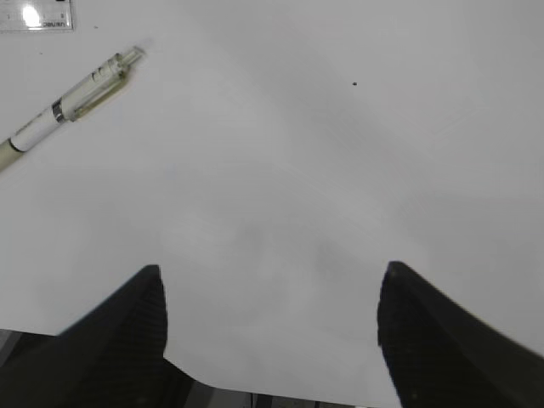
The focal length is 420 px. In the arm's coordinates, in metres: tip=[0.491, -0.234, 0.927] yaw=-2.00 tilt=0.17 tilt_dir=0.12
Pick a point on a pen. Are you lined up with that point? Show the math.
Pen: pixel (68, 105)
Where the gripper would land: (285, 167)
Error right in the picture ≈ -0.126 m
Error up in the picture ≈ 0.035 m
Picture right, in the arm's axes = (cos(yaw), sin(yaw)) = (cos(-2.00), sin(-2.00)) = (-0.416, -0.909)
Picture up, in the arm's axes = (-sin(yaw), cos(yaw)) = (0.909, -0.416)
Move = error right · picture right + error up · picture up = -0.126 · (-0.416, -0.909) + 0.035 · (0.909, -0.416) = (0.084, 0.100) m
Target = tip + move = (0.491, -0.234) + (0.084, 0.100) = (0.575, -0.134) m
Distance to move = √(0.084² + 0.100²) = 0.131 m
Lined up (within 0.02 m)? 0.131 ≥ 0.02, so no
